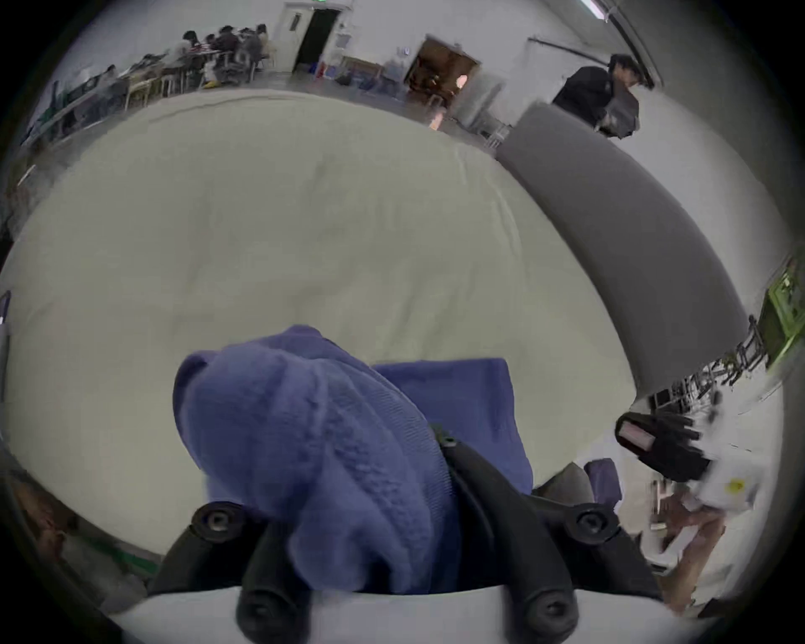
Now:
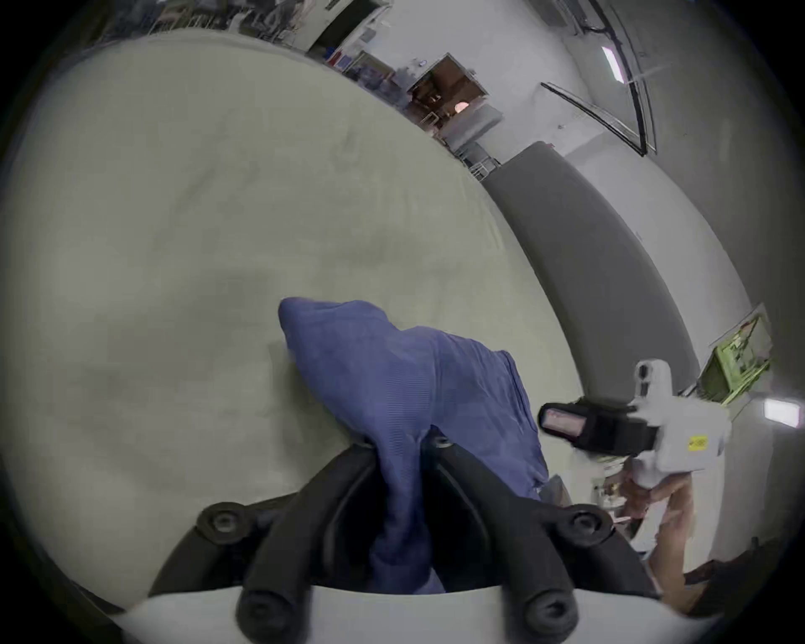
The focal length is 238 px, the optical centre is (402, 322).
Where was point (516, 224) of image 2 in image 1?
[535, 192]
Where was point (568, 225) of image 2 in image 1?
[586, 182]
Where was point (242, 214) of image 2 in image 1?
[225, 286]
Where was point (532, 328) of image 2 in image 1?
[551, 306]
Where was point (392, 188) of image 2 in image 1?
[364, 207]
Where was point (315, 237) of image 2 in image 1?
[282, 286]
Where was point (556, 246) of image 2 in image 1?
[579, 208]
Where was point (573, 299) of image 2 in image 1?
[607, 261]
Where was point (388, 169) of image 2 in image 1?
[362, 186]
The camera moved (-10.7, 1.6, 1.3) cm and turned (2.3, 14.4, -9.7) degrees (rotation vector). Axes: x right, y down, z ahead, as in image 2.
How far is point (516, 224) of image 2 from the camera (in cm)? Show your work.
Match in image 1: (535, 192)
Lens distortion: too large to triangulate
Depth: about 107.9 cm
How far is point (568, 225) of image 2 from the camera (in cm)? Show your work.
Match in image 1: (586, 182)
Lens distortion: too large to triangulate
Depth: about 85.9 cm
